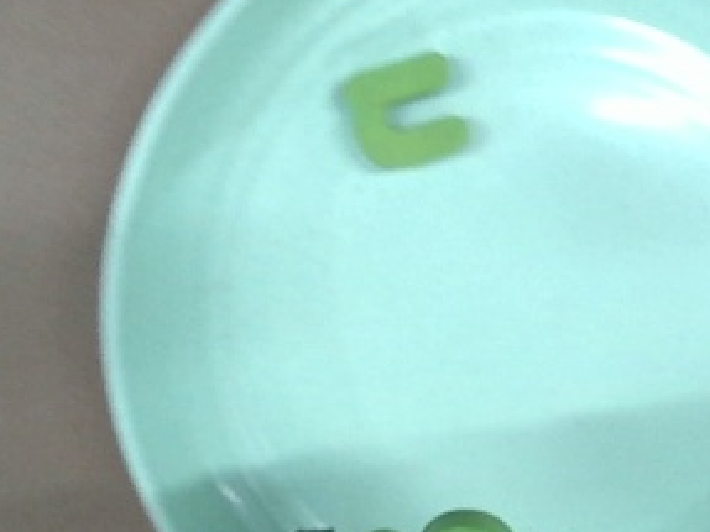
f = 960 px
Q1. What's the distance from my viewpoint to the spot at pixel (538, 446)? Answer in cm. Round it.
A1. Close to 23 centimeters.

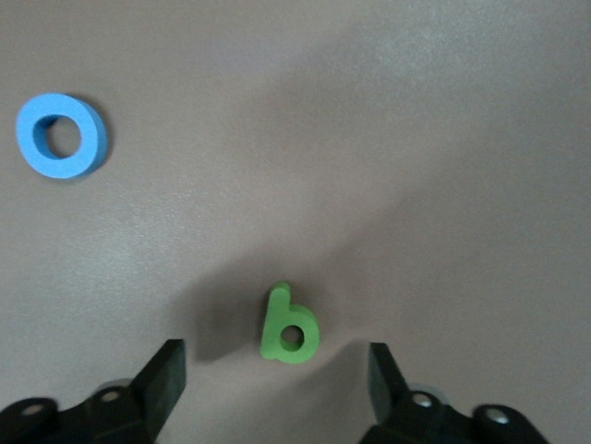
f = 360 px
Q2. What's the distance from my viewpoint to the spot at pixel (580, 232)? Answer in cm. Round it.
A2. Close to 15 centimeters.

